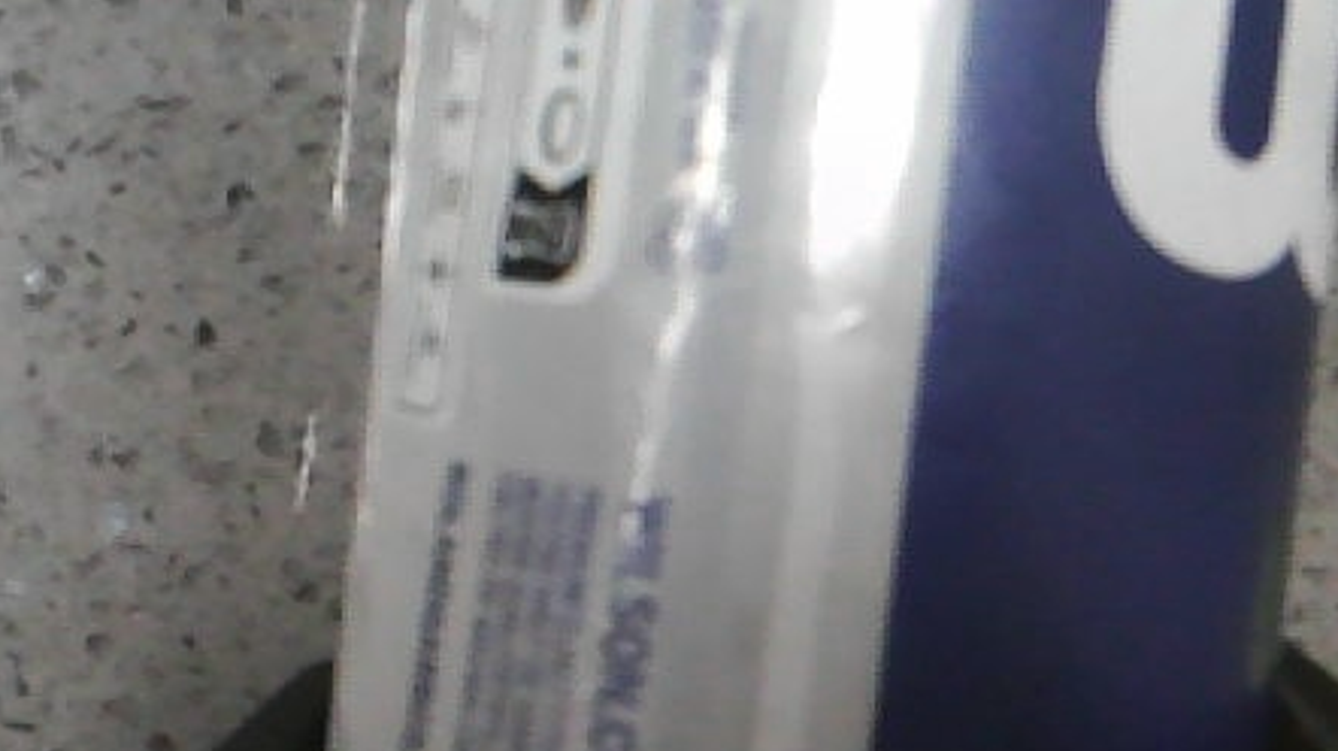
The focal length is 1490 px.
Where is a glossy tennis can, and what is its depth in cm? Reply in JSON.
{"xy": [879, 34], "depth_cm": 6.9}
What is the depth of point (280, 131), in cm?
14.2
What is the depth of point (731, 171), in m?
0.069
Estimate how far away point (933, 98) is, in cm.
7.0
